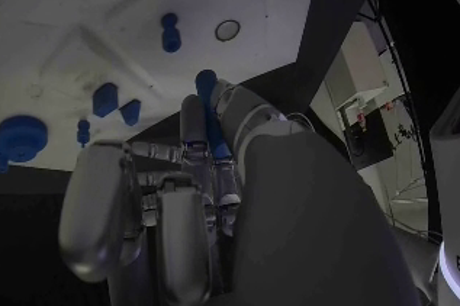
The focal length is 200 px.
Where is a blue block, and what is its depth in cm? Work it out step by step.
Pixel: (106, 94)
Edge pixels: (105, 84), (105, 115)
Apparent size = 115 - 84 = 31 px
True size: about 2.2 cm
Distance = focal length * true size / apparent size = 200 * 2.2 / 31 = 14.2 cm
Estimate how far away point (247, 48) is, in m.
0.186
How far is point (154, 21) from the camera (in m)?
0.110
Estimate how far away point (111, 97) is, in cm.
13.8
